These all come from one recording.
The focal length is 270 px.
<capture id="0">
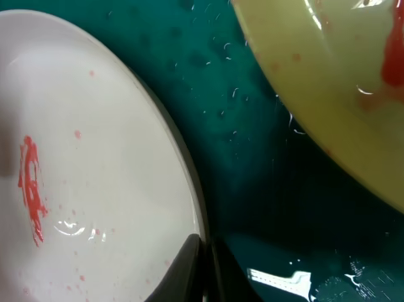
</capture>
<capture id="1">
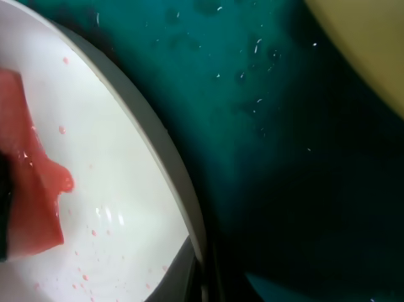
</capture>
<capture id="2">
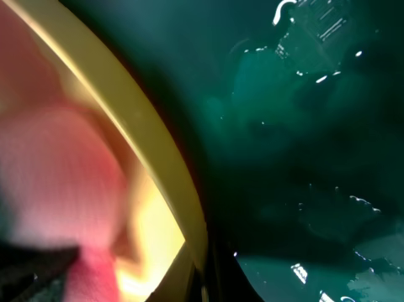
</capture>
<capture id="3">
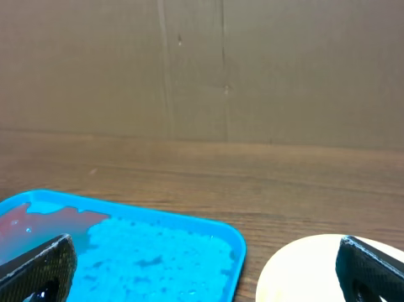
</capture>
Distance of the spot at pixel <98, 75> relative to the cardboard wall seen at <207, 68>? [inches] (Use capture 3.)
11.6 inches
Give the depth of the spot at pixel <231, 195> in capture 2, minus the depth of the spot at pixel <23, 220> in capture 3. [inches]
-13.5 inches
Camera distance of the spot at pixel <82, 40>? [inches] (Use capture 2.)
3.0 inches
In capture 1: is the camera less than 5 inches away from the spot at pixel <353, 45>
Yes
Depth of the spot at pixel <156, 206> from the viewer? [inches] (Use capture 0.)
4.8 inches
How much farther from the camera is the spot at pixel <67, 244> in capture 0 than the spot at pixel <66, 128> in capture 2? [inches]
2.1 inches
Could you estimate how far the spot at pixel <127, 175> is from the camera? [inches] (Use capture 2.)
4.0 inches
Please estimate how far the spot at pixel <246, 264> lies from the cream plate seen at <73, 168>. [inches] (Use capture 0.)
3.8 inches
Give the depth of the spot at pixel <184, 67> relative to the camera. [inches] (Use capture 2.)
2.8 inches
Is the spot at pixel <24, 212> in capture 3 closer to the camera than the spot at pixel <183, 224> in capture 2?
No
